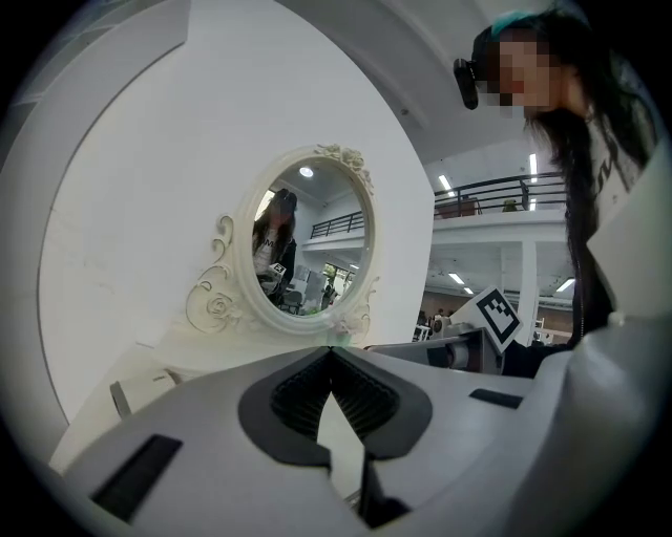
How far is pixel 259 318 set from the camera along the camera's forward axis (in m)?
0.407

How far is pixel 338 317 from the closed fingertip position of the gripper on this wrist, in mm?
431

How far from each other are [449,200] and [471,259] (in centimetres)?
152.9

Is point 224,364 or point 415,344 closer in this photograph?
point 415,344

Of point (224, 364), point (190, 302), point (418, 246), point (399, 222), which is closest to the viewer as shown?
point (190, 302)

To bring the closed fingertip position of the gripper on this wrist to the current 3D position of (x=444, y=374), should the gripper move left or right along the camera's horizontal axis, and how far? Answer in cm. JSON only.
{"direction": "right", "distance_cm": 4.6}

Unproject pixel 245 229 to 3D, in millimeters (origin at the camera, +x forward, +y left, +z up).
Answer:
(367, 227, 99)

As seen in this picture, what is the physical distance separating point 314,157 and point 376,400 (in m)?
0.595

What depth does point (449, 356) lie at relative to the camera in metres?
0.122

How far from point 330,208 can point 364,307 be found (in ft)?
1.369

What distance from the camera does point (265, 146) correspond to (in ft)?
1.250

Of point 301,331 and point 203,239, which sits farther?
point 301,331

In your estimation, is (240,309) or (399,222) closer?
(240,309)

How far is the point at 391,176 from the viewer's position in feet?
2.364

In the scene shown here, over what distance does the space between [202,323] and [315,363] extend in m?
0.398

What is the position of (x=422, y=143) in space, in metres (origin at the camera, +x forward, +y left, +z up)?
(3.099, -2.240, 3.186)

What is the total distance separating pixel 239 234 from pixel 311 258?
9.46 inches

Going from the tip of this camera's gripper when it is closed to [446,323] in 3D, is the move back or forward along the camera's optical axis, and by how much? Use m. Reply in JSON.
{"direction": "forward", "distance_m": 0.057}

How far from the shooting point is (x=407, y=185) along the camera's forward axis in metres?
0.834

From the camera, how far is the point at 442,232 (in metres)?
2.611

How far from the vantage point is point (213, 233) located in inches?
12.99

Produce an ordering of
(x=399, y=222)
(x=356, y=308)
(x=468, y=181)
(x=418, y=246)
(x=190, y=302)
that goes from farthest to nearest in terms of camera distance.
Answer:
(x=468, y=181) → (x=418, y=246) → (x=399, y=222) → (x=356, y=308) → (x=190, y=302)

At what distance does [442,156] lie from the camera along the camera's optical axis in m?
3.121

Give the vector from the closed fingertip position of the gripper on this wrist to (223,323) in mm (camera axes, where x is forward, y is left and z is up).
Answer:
(237, 294, -90)

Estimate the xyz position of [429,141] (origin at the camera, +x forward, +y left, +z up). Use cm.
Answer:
(296.4, -238.2, 318.0)

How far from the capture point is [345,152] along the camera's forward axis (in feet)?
1.674

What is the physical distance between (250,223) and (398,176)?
793 mm
